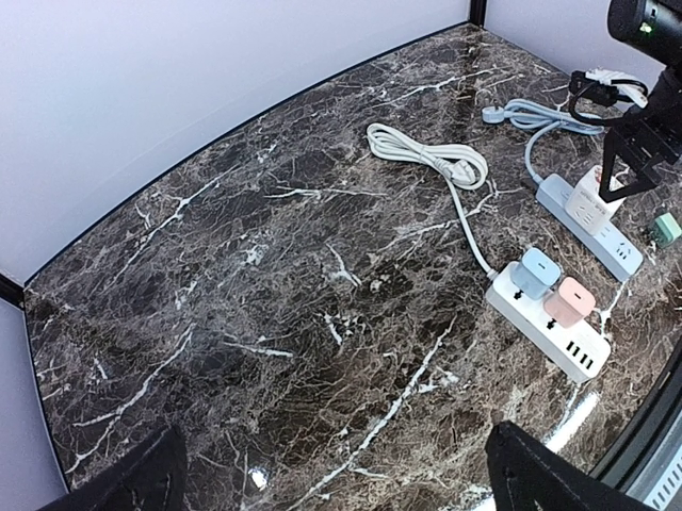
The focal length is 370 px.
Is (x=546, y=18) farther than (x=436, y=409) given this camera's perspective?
Yes

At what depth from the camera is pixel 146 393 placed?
0.386 metres

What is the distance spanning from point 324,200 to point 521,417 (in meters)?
0.361

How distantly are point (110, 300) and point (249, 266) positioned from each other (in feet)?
0.727

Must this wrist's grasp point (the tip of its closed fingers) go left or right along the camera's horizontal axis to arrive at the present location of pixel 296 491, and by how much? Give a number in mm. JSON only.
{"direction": "left", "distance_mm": 39}

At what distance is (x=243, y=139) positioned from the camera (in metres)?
0.574

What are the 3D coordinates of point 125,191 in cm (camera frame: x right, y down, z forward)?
(-36.1, -11.5, 56.1)

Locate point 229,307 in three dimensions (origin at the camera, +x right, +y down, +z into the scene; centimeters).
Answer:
(-12.5, 6.1, 42.9)

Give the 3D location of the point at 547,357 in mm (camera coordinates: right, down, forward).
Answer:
(238, 111, 347)

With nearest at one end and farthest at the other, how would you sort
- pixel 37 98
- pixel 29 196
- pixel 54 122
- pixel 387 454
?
pixel 387 454 < pixel 37 98 < pixel 54 122 < pixel 29 196

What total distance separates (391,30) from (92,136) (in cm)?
60.3

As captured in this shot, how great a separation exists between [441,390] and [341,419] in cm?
10.8

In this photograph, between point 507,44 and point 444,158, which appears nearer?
point 444,158

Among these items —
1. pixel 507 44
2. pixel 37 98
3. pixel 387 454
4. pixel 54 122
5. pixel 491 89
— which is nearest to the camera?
pixel 387 454

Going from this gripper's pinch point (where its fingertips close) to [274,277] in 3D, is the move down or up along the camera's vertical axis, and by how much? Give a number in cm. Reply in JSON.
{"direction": "up", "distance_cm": 2.9}

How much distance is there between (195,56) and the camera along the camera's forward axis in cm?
48.0

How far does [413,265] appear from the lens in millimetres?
425

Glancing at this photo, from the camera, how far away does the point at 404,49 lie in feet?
2.161

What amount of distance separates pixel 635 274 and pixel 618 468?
251 mm

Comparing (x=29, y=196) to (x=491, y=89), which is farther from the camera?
(x=491, y=89)

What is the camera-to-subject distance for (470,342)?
1.217 feet

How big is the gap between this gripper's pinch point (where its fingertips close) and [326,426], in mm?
283

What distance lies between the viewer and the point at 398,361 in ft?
1.224

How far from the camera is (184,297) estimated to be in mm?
444

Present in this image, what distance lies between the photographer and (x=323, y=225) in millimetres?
469

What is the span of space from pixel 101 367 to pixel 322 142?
1.509 feet

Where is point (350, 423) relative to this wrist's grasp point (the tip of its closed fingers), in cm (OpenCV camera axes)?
(1.6, 11.6, 25.5)
